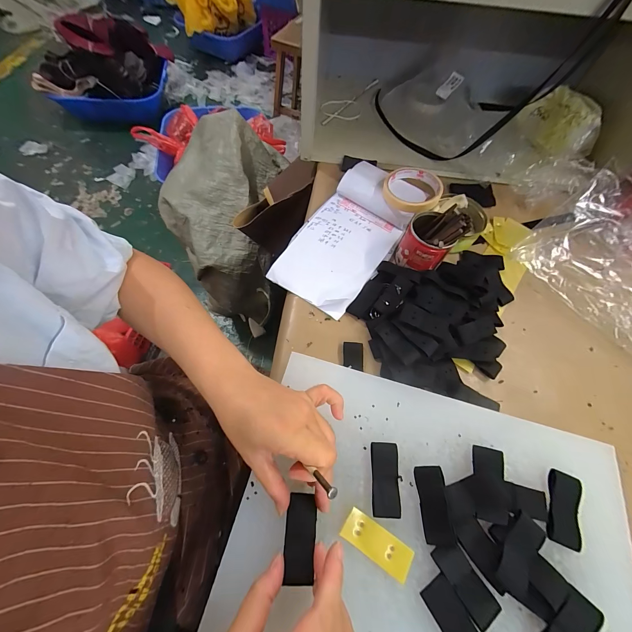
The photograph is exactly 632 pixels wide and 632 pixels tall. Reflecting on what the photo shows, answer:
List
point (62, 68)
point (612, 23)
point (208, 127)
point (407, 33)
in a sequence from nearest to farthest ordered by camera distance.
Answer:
point (612, 23) → point (407, 33) → point (208, 127) → point (62, 68)

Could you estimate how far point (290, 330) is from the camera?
35.8 centimetres

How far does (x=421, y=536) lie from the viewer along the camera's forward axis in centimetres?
24.4

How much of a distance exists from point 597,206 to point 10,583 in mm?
746

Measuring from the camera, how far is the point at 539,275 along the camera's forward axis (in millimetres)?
425

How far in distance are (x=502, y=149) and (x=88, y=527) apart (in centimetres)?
69.8

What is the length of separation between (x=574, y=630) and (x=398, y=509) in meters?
0.153

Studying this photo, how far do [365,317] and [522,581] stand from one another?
28.3cm

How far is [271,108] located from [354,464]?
2191mm

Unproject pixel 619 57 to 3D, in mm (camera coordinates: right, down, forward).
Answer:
(595, -508, 531)

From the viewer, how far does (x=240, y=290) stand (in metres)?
0.855

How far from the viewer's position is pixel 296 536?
22.7 cm

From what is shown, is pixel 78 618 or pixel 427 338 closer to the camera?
pixel 78 618

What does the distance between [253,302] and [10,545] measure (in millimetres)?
786

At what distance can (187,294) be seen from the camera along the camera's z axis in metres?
0.306

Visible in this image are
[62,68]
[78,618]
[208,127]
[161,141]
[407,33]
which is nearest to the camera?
[78,618]

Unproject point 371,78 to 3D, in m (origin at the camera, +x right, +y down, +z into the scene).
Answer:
(0.136, -0.581, 0.664)

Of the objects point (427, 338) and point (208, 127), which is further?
point (208, 127)

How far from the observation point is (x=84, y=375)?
20.2 centimetres

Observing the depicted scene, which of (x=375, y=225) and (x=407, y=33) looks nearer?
(x=375, y=225)

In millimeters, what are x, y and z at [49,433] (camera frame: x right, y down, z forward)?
(-173, 76, 176)

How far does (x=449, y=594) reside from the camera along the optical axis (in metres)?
0.225

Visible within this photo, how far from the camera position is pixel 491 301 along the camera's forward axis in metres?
0.390
